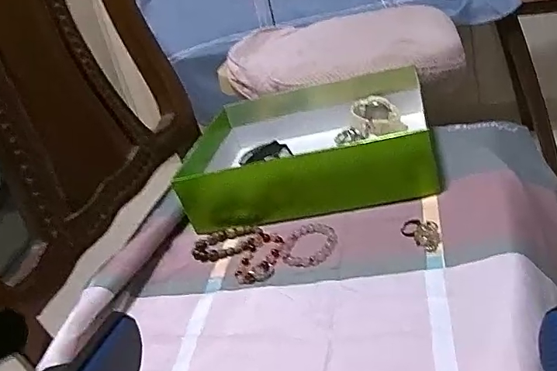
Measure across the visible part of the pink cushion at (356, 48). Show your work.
Physical size ≈ 38.5 cm
Edges: (225, 62), (459, 38)
Size in the image = sqrt((459 - 225)^2 + (62 - 38)^2) = 235 px
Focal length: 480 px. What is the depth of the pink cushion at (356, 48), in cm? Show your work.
Distance from the camera = focal length * physical size / size in the image = 480 * 38.5 / 235 = 78.6 cm
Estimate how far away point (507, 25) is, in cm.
103.0
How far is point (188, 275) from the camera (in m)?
0.458
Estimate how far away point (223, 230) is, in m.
0.513
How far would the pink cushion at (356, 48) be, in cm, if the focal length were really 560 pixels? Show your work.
Distance from the camera = focal length * physical size / size in the image = 560 * 38.5 / 235 = 91.7 cm
